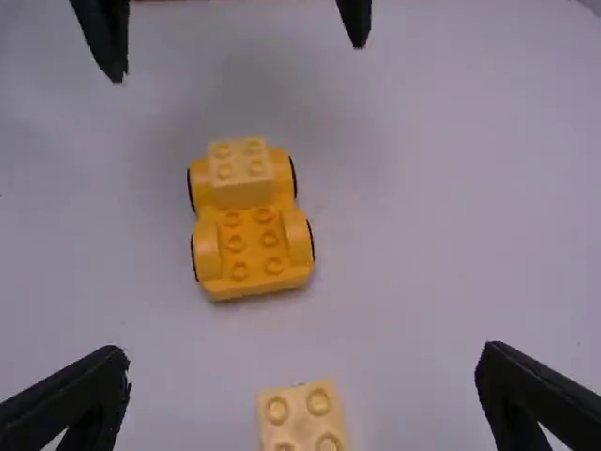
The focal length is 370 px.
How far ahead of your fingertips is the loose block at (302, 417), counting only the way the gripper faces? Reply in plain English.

Along the tool axis, the loose block at (302, 417) sits beyond the tool tip by 2.3cm.

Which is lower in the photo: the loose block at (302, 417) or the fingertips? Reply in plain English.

In the photo, the loose block at (302, 417) appears lower than the fingertips.

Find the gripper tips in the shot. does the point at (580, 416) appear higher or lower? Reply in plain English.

The point at (580, 416) is lower in the shot.

